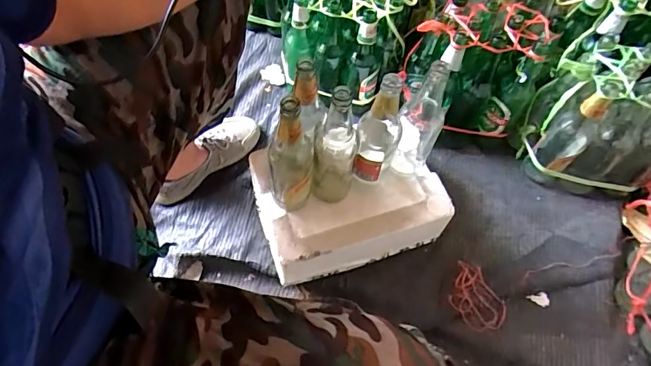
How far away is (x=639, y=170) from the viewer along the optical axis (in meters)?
0.877

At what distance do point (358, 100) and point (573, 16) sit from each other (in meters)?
0.472

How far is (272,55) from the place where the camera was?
106.4cm

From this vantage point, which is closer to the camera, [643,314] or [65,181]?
[65,181]

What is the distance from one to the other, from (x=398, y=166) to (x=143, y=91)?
1.482 feet

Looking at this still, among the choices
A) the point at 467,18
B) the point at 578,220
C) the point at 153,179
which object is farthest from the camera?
the point at 578,220

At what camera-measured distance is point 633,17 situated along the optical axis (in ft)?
2.806

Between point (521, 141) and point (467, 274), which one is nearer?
point (467, 274)

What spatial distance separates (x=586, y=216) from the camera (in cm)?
92.6

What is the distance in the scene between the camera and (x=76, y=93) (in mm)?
466

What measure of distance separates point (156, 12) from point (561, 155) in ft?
2.515

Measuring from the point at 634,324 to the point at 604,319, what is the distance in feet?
0.206

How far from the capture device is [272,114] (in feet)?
3.295

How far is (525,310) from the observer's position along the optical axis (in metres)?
0.837

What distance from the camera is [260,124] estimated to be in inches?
38.48

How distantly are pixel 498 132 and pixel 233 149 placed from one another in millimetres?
547

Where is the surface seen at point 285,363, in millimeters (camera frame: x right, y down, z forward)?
(-31, 131, 327)

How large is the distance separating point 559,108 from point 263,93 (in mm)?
614

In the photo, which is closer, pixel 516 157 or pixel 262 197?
pixel 262 197

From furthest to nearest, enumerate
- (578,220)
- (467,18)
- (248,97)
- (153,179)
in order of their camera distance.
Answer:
(248,97), (578,220), (467,18), (153,179)

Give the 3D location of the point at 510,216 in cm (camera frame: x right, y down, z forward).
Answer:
(36.7, 6.4, 92.0)

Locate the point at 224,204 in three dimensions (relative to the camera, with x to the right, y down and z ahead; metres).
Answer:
(-0.209, 0.041, 0.890)

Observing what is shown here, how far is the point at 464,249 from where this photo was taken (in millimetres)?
873
